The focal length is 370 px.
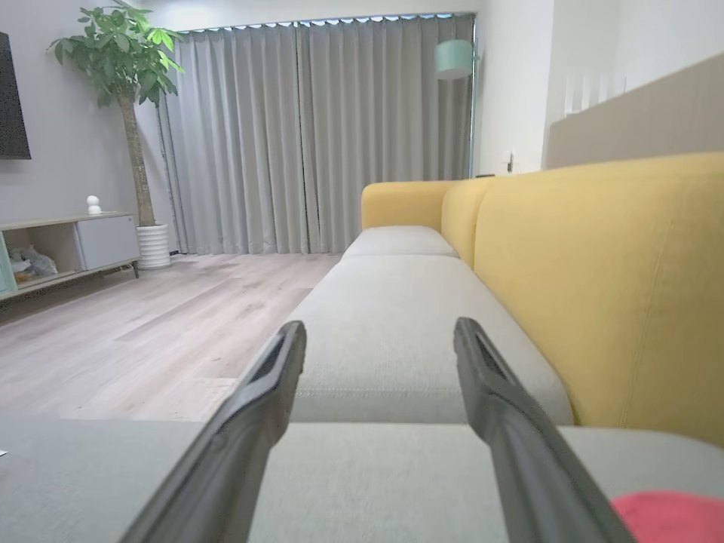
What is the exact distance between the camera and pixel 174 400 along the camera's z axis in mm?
1164

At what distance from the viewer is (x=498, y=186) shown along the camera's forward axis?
1.320m

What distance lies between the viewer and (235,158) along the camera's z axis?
144.30 inches

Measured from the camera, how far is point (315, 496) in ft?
0.988

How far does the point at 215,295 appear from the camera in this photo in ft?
7.711

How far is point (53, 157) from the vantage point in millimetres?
2584

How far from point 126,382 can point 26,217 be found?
6.015 ft

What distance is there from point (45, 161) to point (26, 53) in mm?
665

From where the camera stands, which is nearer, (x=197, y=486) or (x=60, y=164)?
(x=197, y=486)

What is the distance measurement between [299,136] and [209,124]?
0.869 metres

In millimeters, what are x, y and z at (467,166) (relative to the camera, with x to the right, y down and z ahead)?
(965, -959, 3459)

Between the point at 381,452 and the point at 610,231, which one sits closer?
the point at 381,452

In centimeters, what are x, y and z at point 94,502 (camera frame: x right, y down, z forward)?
(-22.9, 19.7, 30.2)

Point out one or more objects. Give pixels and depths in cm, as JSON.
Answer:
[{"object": "red cloth", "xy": [713, 521], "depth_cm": 20.0}]

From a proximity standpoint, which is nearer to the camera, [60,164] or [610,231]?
[610,231]

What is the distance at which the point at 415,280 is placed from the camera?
1093mm

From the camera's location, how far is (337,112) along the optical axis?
3.491 m

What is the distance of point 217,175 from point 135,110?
0.815 meters
